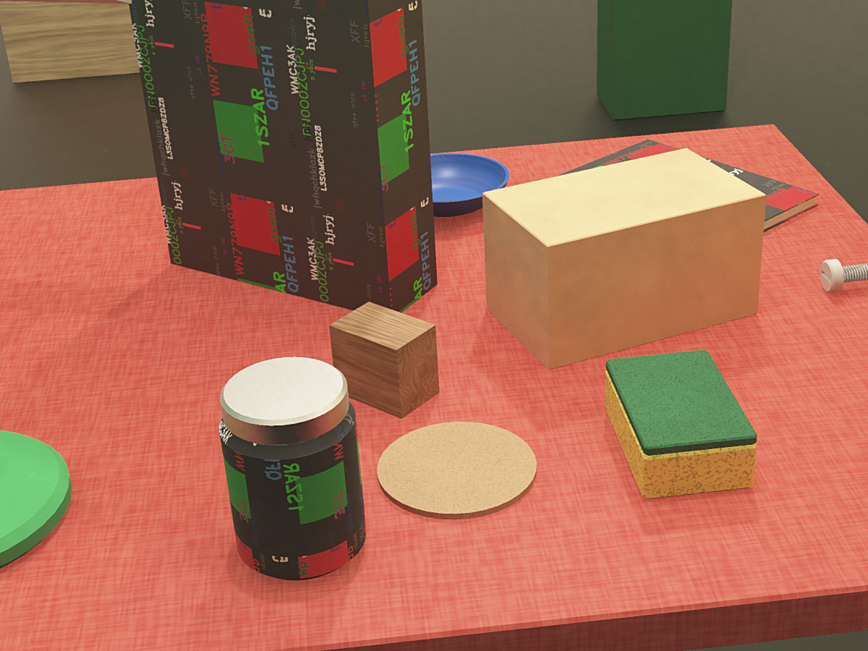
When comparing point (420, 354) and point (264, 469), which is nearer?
point (264, 469)

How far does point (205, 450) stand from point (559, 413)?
0.708 ft

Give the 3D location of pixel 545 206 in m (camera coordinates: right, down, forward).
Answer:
(0.073, -0.078, 0.875)

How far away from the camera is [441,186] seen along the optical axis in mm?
1129

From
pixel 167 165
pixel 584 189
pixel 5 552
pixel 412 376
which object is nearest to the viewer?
pixel 5 552

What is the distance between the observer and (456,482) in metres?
0.756

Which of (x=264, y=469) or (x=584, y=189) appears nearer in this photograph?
(x=264, y=469)

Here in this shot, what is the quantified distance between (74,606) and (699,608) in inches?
12.46

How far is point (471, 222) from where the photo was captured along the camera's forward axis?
107.4 centimetres

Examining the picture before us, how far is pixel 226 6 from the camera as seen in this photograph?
0.890 metres

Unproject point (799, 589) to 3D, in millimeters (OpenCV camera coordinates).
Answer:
(182, 132, 668)

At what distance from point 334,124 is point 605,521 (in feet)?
1.078

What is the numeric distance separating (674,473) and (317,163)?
335 millimetres

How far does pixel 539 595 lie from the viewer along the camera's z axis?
675 mm

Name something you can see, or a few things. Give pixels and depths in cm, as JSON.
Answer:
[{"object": "bolt", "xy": [840, 275], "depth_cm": 92.6}, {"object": "block", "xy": [386, 358], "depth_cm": 81.0}]

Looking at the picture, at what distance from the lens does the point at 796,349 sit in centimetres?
87.3

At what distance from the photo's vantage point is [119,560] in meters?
0.716

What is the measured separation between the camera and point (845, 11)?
3972mm
